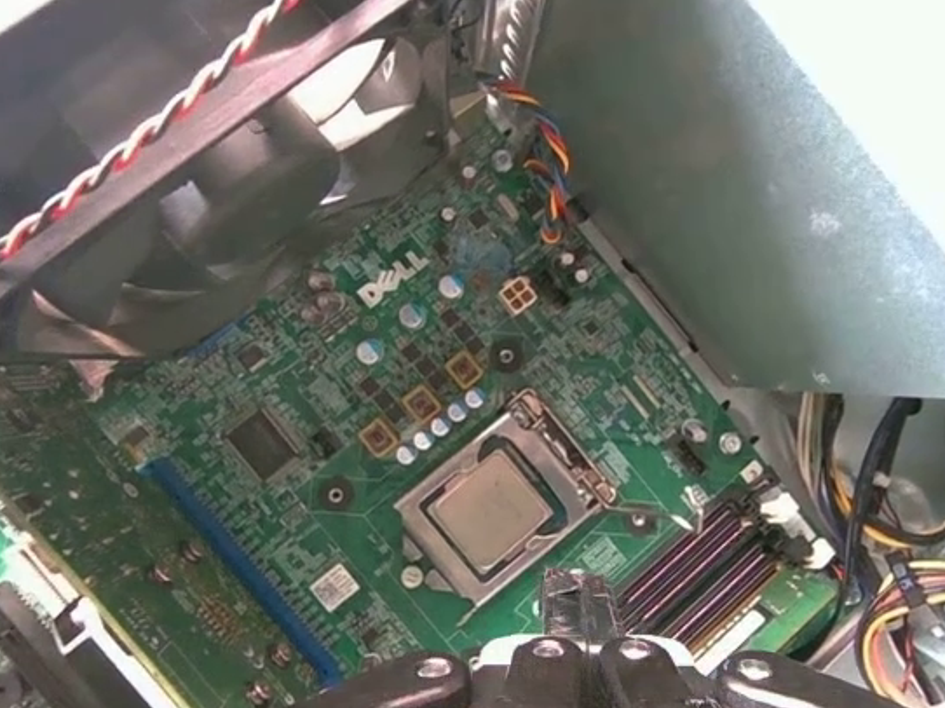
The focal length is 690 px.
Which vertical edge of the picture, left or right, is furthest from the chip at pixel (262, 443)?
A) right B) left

A) right

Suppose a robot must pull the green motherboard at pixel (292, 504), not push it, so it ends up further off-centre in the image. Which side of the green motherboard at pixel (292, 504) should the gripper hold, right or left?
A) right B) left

B) left

